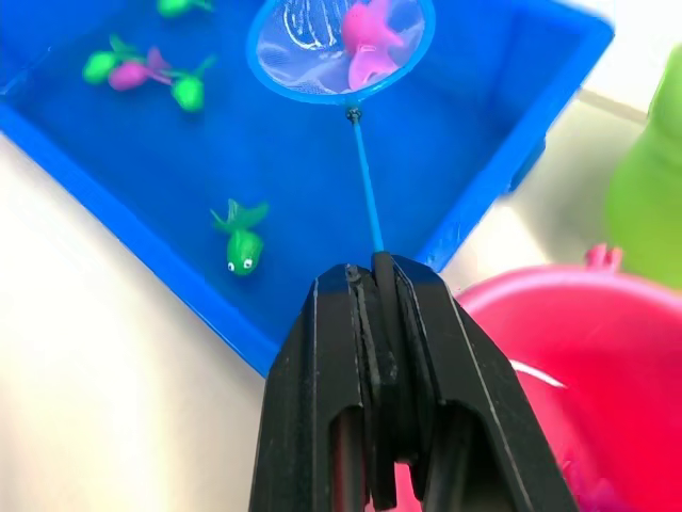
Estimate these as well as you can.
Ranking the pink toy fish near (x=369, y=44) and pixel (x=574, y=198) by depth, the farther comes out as pixel (x=574, y=198).
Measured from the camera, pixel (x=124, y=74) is 10.4 inches away.
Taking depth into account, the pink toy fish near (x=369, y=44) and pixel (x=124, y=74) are 7.1 inches apart.
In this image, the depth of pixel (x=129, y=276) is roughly 9.6 inches.
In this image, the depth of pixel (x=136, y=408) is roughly 8.5 inches.
